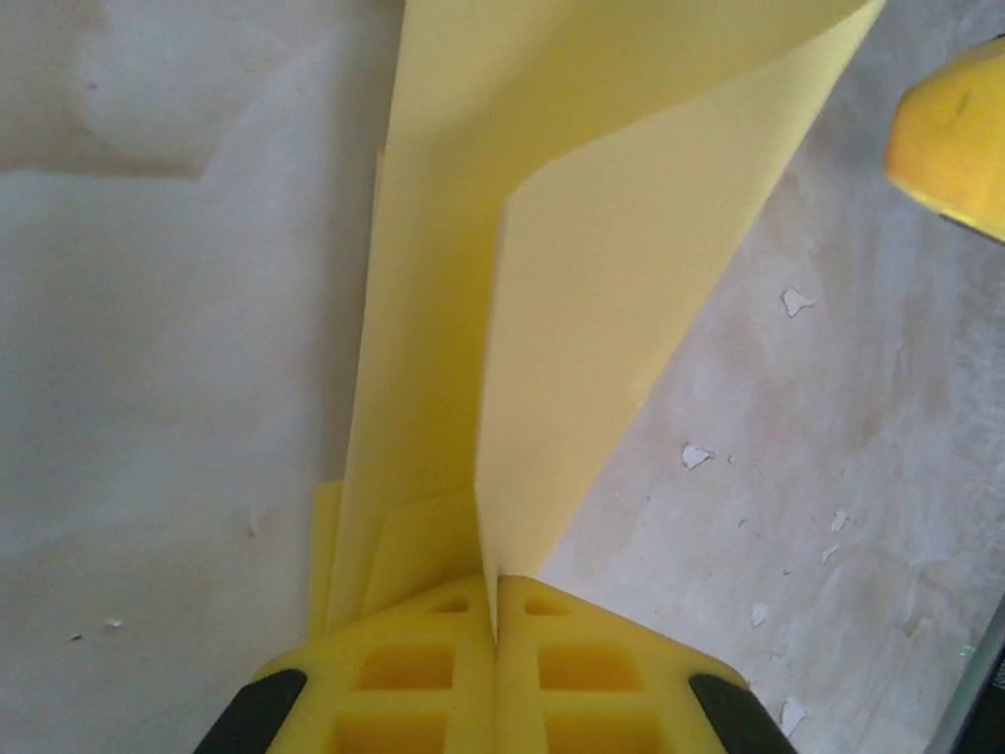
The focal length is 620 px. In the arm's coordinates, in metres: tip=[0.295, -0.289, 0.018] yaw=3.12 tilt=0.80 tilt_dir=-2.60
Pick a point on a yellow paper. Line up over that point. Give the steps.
Yellow paper: at (639, 124)
Going straight down, the gripper lands at: (483, 600)
Offset right in the picture ≈ 0.012 m
Offset up in the picture ≈ 0.071 m
Picture right, in the arm's axes = (cos(yaw), sin(yaw)) = (cos(3.12), sin(3.12)) = (-1.000, 0.022)
Picture up, in the arm's axes = (-sin(yaw), cos(yaw)) = (-0.022, -1.000)
Move = offset right × picture right + offset up × picture up = 0.012 × (-1.000, 0.022) + 0.071 × (-0.022, -1.000) = (-0.014, -0.071) m
New position = tip + move = (0.295, -0.289) + (-0.014, -0.071) = (0.281, -0.360) m
Length of the move = √((-0.014)² + (-0.071)²) = 0.072 m
Already lined up (within 0.02 m)? 0.072 ≥ 0.02, so no
